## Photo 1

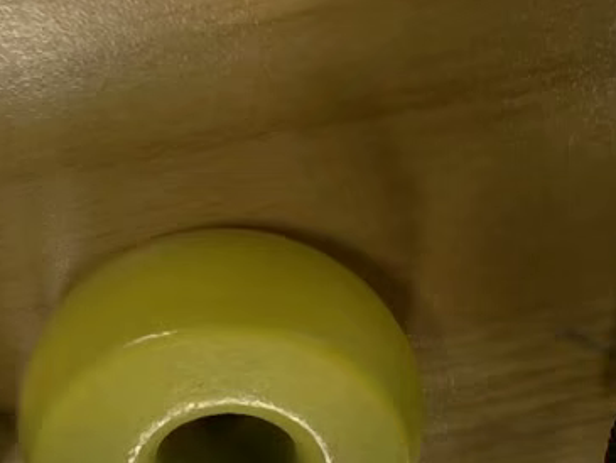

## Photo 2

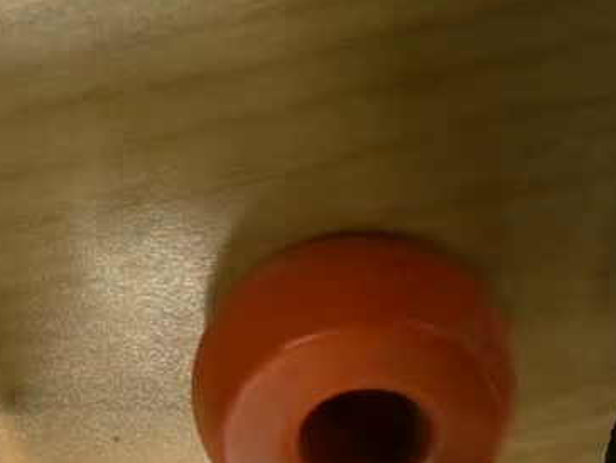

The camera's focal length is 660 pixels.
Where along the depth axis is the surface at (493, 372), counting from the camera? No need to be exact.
Roughly 82 millimeters.
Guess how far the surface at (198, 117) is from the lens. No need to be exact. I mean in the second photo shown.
Roughly 82 millimeters.
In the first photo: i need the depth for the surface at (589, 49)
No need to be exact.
Roughly 75 millimeters.
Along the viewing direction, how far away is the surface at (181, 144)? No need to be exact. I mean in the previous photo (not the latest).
Roughly 76 millimeters.
